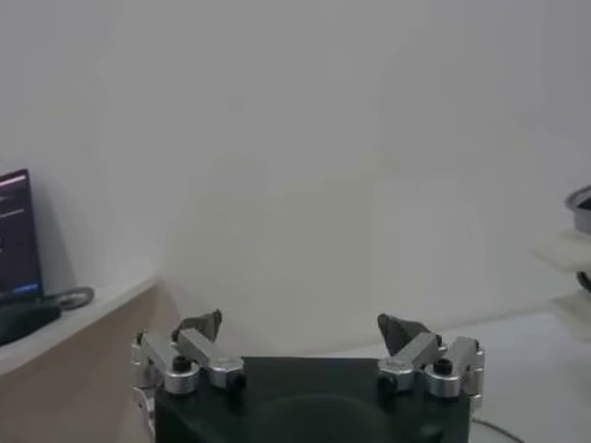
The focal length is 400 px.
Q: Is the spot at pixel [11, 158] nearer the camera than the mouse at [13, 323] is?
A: No
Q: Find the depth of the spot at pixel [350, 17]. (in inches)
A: 24.8
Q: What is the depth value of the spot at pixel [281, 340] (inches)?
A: 27.7
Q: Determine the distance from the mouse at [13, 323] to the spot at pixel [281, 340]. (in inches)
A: 15.9
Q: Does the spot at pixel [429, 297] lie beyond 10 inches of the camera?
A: Yes
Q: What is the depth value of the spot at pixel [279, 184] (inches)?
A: 26.6
